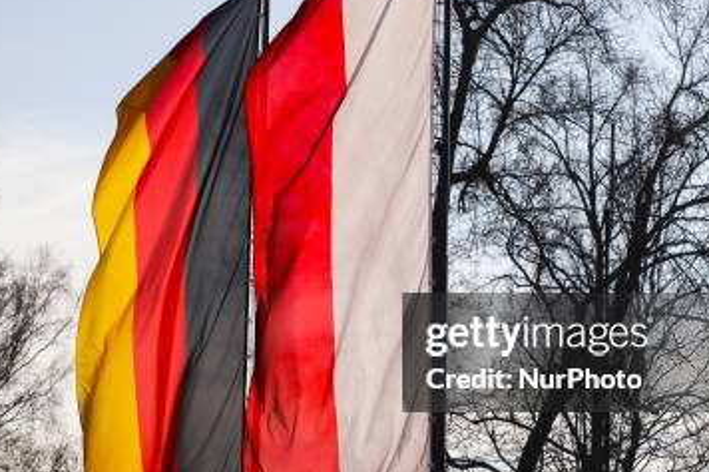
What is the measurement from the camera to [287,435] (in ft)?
35.8

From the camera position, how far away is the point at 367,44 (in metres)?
11.5

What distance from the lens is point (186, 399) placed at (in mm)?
12969

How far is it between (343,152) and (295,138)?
397mm

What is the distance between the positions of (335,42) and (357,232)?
4.76 ft

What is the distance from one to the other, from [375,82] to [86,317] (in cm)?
366

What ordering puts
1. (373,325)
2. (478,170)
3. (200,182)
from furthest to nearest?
1. (478,170)
2. (200,182)
3. (373,325)

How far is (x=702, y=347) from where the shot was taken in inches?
946

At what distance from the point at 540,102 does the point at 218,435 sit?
1104 centimetres

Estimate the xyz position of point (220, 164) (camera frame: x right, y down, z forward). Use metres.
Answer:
(-1.09, -0.58, 13.67)

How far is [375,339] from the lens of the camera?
35.5 feet

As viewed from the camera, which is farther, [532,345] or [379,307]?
[532,345]

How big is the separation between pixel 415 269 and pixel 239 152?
3.22 metres

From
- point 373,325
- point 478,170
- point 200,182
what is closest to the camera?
point 373,325

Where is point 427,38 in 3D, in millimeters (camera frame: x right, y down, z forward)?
(492, -1335, 11496)

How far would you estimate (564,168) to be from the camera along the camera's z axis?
23.9m

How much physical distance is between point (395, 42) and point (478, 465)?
1302 cm

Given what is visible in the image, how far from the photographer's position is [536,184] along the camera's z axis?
74.7 feet

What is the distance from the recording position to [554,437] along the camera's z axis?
25.0m

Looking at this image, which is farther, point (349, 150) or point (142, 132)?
point (142, 132)

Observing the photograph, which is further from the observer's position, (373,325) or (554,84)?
(554,84)

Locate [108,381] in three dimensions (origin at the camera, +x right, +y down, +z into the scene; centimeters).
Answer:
(-194, 115, 1334)

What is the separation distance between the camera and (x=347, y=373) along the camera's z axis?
426 inches
